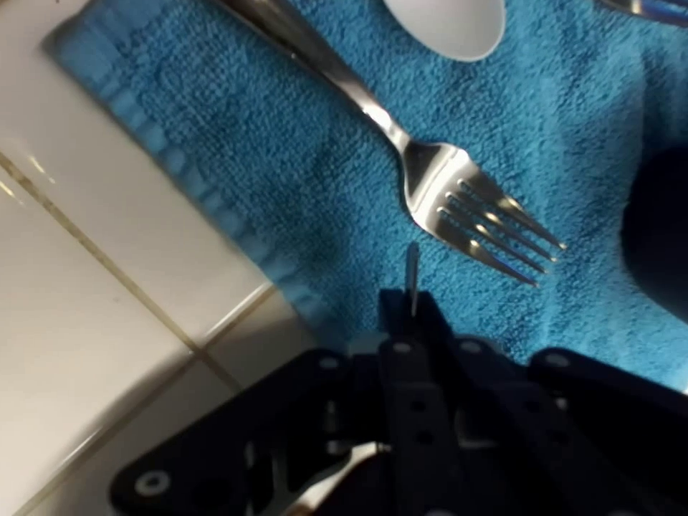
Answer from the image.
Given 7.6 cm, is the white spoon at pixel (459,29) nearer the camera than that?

No

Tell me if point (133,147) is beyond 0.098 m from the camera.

Yes

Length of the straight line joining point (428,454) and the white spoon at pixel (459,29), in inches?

Straight line: 5.4 in.

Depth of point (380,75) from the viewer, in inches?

6.7 in.

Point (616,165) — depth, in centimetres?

Roughly 21.4 cm from the viewpoint.

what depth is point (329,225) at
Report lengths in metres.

Somewhere near 0.173 m.

